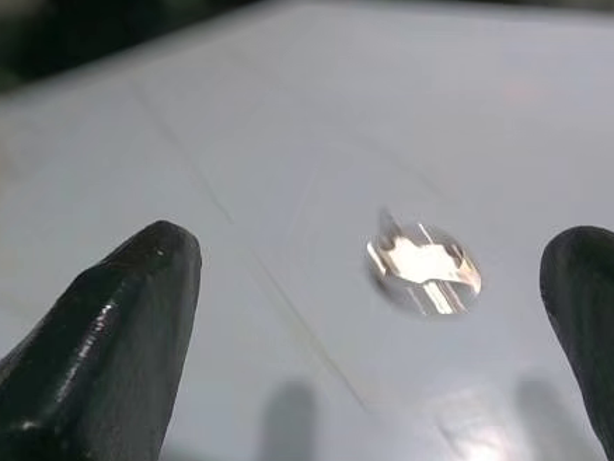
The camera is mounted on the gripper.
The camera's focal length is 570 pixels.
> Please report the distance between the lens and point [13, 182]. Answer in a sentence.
Point [13, 182] appears at a camera distance of 347 mm.
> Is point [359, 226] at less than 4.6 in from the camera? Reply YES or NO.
NO
